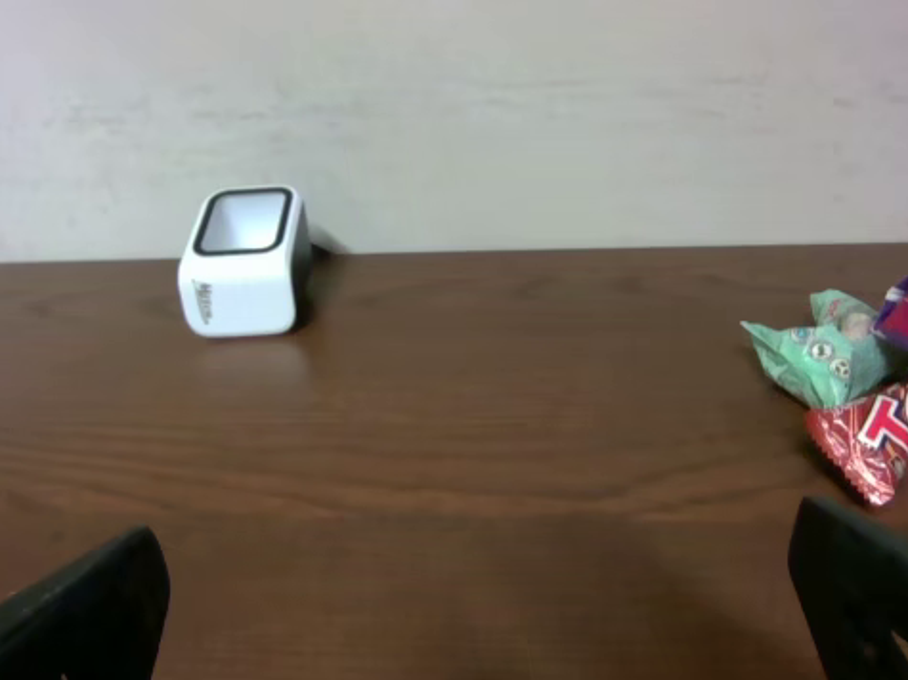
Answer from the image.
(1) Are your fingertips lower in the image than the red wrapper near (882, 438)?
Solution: Yes.
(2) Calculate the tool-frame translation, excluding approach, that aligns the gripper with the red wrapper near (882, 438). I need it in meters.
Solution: The sideways and vertical offset from the gripper's axis to the red wrapper near (882, 438) is 0.209 meters to the right and 0.100 meters down.
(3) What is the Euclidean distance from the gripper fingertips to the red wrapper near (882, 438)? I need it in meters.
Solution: Around 0.299 meters, I'd say.
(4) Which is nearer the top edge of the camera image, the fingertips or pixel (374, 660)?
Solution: The fingertips are closer to the top edge than pixel (374, 660).
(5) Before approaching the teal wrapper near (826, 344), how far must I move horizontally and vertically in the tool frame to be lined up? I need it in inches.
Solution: Move the gripper 8.6 inches to the right and 3.4 inches down.
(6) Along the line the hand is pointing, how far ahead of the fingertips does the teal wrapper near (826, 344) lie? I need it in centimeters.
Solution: Roughly 26.8 centimeters.
